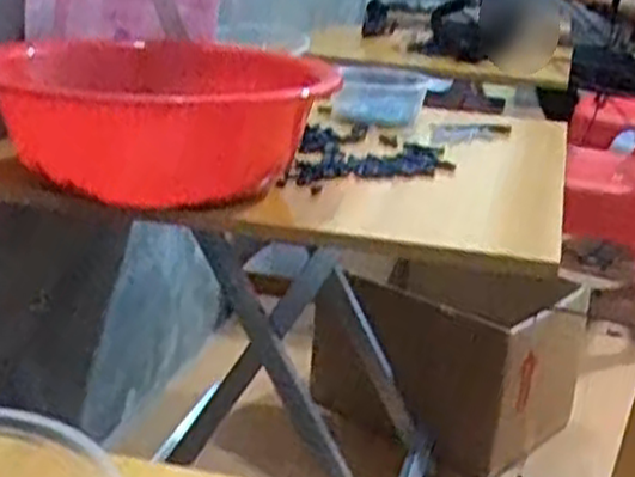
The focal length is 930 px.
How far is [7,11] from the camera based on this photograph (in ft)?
3.387

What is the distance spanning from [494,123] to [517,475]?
525 mm

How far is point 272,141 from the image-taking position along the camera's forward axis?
0.839 metres

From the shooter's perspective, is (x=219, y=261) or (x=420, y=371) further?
(x=420, y=371)

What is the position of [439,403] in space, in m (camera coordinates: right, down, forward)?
(0.170, 0.230, 1.290)

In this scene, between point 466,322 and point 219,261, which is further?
point 466,322

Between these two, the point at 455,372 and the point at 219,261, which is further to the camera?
the point at 455,372

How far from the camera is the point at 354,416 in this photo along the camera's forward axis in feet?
4.523

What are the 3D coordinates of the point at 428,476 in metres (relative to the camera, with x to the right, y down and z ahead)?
(0.158, 0.338, 1.310)

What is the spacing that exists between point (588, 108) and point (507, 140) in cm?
147.0

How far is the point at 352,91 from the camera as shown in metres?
1.248

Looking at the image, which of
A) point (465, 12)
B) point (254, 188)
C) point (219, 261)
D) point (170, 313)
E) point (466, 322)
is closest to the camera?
point (254, 188)

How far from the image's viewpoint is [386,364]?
128.1cm

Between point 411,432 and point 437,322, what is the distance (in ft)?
0.546

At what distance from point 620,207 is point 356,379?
3.090 feet

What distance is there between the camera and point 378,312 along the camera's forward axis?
4.168ft

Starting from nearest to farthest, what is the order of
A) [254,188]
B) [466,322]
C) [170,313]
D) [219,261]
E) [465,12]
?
[254,188]
[219,261]
[466,322]
[170,313]
[465,12]

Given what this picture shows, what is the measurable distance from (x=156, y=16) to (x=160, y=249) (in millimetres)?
550

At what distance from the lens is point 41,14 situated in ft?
3.380

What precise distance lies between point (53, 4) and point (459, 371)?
69.7 cm

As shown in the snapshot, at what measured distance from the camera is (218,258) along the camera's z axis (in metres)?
1.006

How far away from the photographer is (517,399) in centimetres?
131.6

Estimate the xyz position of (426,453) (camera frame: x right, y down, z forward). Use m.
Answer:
(0.153, 0.303, 1.301)
